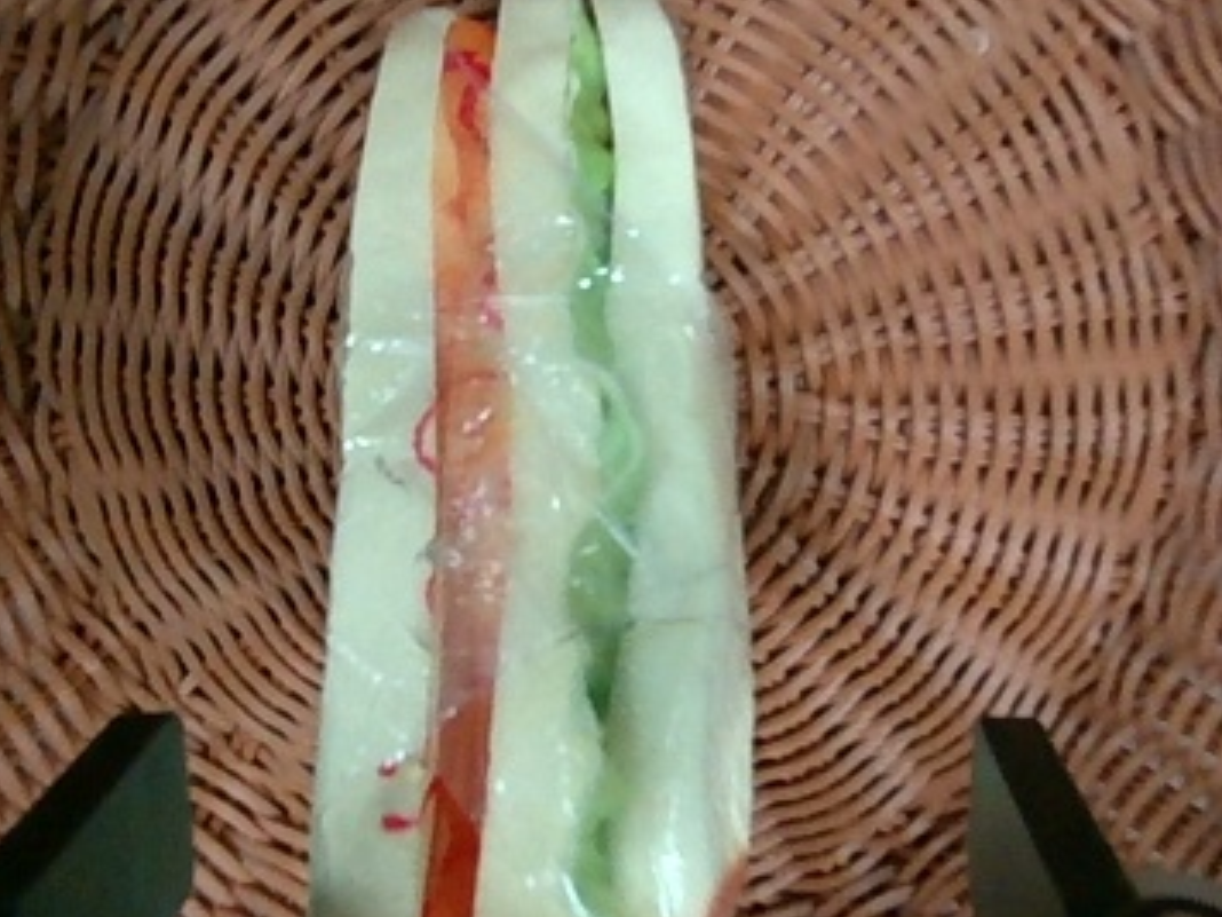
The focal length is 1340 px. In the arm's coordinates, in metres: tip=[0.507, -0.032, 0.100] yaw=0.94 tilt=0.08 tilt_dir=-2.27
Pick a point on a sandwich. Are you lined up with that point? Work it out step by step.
Sandwich: pixel (526, 568)
Where the gripper would land: (590, 736)
Error right in the picture ≈ -0.007 m
Error up in the picture ≈ 0.022 m
Picture right, in the arm's axes = (cos(yaw), sin(yaw)) = (cos(0.94), sin(0.94)) = (0.590, 0.808)
Picture up, in the arm's axes = (-sin(yaw), cos(yaw)) = (-0.808, 0.590)
Move = error right × picture right + error up × picture up = -0.007 × (0.590, 0.808) + 0.022 × (-0.808, 0.590) = (-0.022, 0.007) m
Goal = tip + move = (0.507, -0.032) + (-0.022, 0.007) = (0.485, -0.025) m
Length of the move = √((-0.022)² + 0.007²) = 0.023 m
Lined up (within 0.02 m)? 0.023 ≥ 0.02, so no
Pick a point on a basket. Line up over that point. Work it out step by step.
Basket: pixel (1127, 331)
Where the gripper would land: (590, 736)
Error right in the picture ≈ 0.084 m
Error up in the picture ≈ 0.036 m
Picture right, in the arm's axes = (cos(yaw), sin(yaw)) = (cos(0.94), sin(0.94)) = (0.590, 0.808)
Picture up, in the arm's axes = (-sin(yaw), cos(yaw)) = (-0.808, 0.590)
Move = error right × picture right + error up × picture up = 0.084 × (0.590, 0.808) + 0.036 × (-0.808, 0.590) = (0.020, 0.089) m
Goal = tip + move = (0.507, -0.032) + (0.020, 0.089) = (0.527, 0.057) m
Length of the move = √(0.020² + 0.089²) = 0.091 m
Lined up already (within 0.02 m)? 0.091 ≥ 0.02, so no
